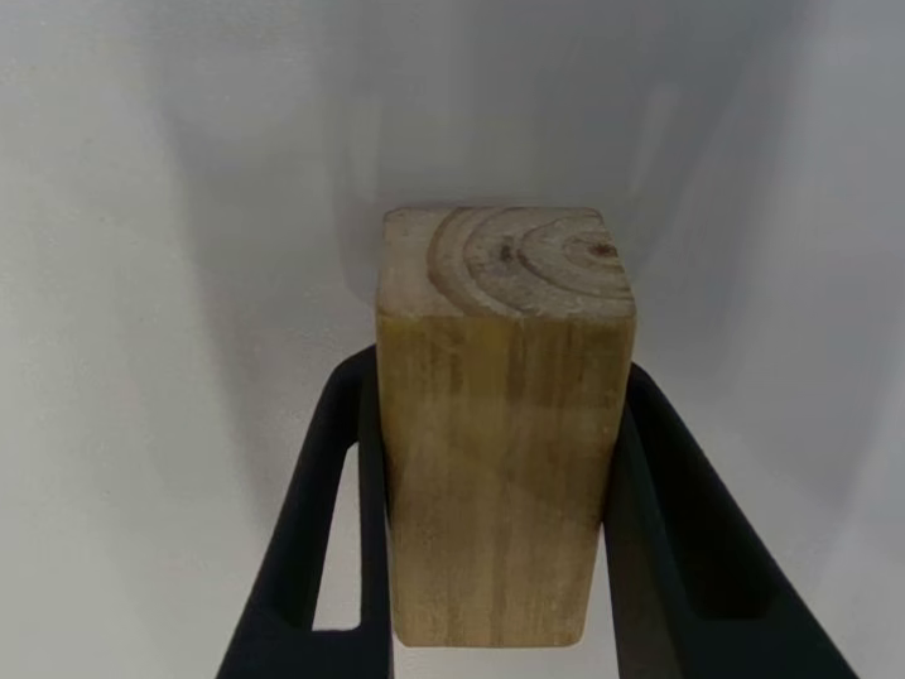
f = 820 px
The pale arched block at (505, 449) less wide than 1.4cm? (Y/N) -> N.
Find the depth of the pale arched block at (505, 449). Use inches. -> 3.9in.
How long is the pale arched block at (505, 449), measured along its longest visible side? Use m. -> 0.063m.
